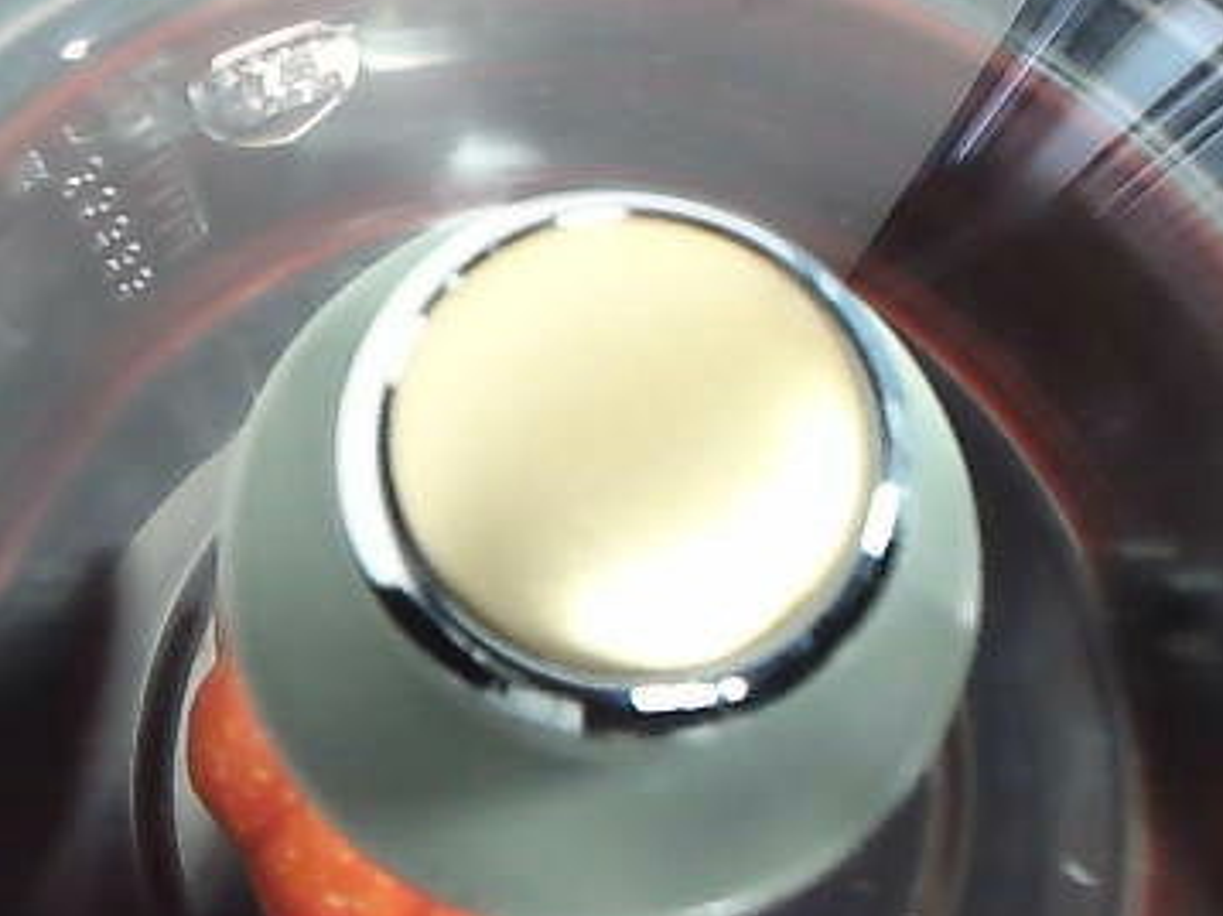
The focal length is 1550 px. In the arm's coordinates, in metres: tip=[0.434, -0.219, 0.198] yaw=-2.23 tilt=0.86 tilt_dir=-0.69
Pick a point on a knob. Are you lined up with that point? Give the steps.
Knob: at (630, 548)
Going straight down, the gripper lands at: (618, 589)
Offset right in the image: about 0.001 m
Offset up in the image: about -0.001 m
Image right, in the arm's axes = (cos(yaw), sin(yaw)) = (cos(-2.23), sin(-2.23)) = (-0.612, -0.790)
Image up, in the arm's axes = (-sin(yaw), cos(yaw)) = (0.790, -0.612)
Move = offset right * image right + offset up * image up = 0.001 * (-0.612, -0.790) + (-0.001) * (0.790, -0.612) = (-0.001, 0.000) m
New position = tip + move = (0.434, -0.219) + (-0.001, 0.000) = (0.433, -0.219) m
Length of the move = sqrt((-0.001)^2 + 0.000^2) = 0.001 m
Lined up (within 0.02 m)? 0.001 < 0.02, so yes
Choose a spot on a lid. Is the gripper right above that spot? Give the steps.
Lid: at (18, 206)
Going straight down, the gripper lands at: (618, 589)
Offset right in the image: about -0.076 m
Offset up in the image: about 0.065 m
Image right, in the arm's axes = (cos(yaw), sin(yaw)) = (cos(-2.23), sin(-2.23)) = (-0.612, -0.790)
Image up, in the arm's axes = (-sin(yaw), cos(yaw)) = (0.790, -0.612)
Move = offset right * image right + offset up * image up = -0.076 * (-0.612, -0.790) + 0.065 * (0.790, -0.612) = (0.098, 0.020) m
New position = tip + move = (0.434, -0.219) + (0.098, 0.020) = (0.532, -0.199) m
Length of the move = sqrt(0.098^2 + 0.020^2) = 0.100 m
Lined up (within 0.02 m)? 0.100 >= 0.02, so no
